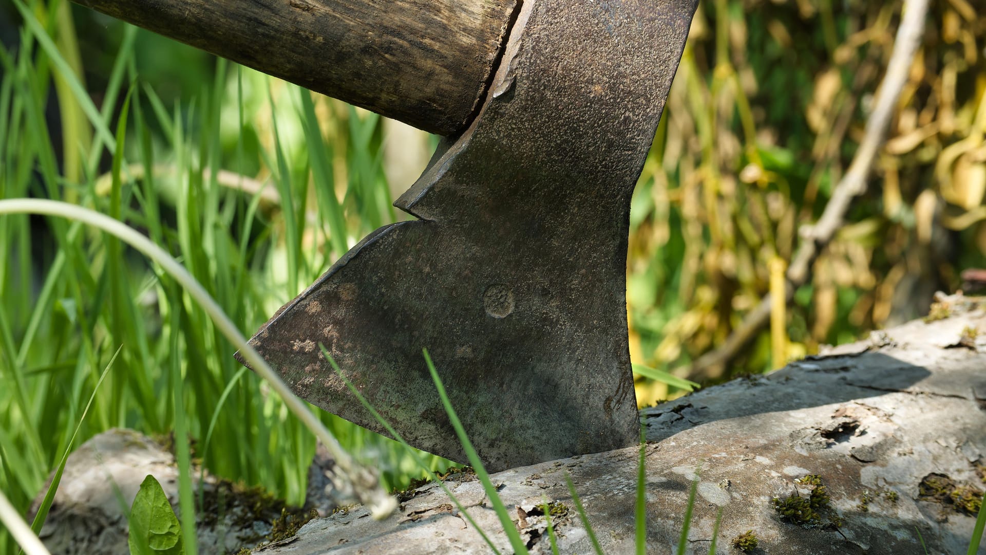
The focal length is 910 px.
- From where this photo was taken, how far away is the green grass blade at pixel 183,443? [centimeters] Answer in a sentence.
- The depth of the green grass blade at pixel 183,443 is 30.8 centimeters.
